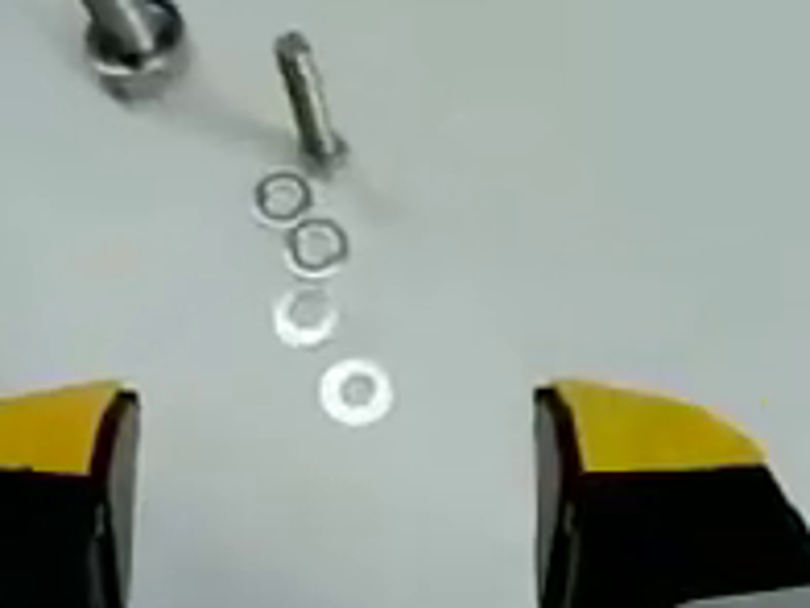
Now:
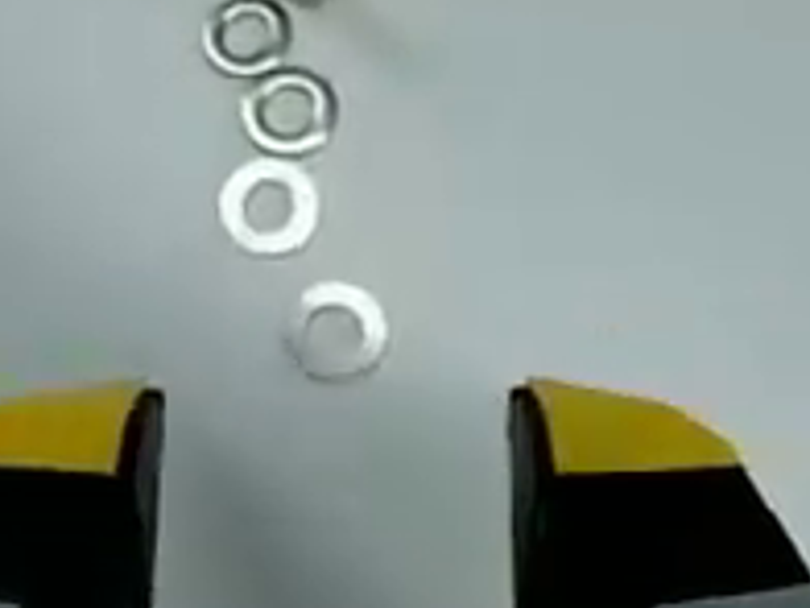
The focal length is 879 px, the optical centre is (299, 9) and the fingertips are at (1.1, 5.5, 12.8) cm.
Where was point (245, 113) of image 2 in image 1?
[284, 252]
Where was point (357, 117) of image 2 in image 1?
[367, 252]
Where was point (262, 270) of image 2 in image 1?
[299, 358]
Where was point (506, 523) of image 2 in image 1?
[530, 529]
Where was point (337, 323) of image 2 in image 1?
[356, 387]
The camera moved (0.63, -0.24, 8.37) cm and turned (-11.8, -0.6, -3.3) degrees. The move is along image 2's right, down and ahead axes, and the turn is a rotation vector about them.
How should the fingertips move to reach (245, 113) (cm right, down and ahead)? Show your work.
Match in image 1: (284, 252)
Lens distortion: too large to triangulate
Depth ≈ 17.8 cm
Right of the camera = (x - centre x) * depth / focal length = (245 - 299) * 17.8 / 879 = -1.1 cm
Down from the camera = (y - centre y) * depth / focal length = (113 - 9) * 17.8 / 879 = 2.1 cm
From the fingertips = (right, down, depth) - fingertips = (-1.1, 2.1, 17.8) - (1.1, 5.5, 12.8) = (-2.2, -3.4, 5.0) cm
If I closed now, would that point be between the fingertips? no
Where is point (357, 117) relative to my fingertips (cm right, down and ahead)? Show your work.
Match in image 1: (367, 252)
Lens distortion: too large to triangulate
Depth ≈ 17.5 cm
Right of the camera = (x - centre x) * depth / focal length = (357 - 299) * 17.5 / 879 = 1.2 cm
Down from the camera = (y - centre y) * depth / focal length = (117 - 9) * 17.5 / 879 = 2.2 cm
From the fingertips = (right, down, depth) - fingertips = (1.2, 2.2, 17.5) - (1.1, 5.5, 12.8) = (0.1, -3.3, 4.7) cm
If I closed now, would that point be between the fingertips? no
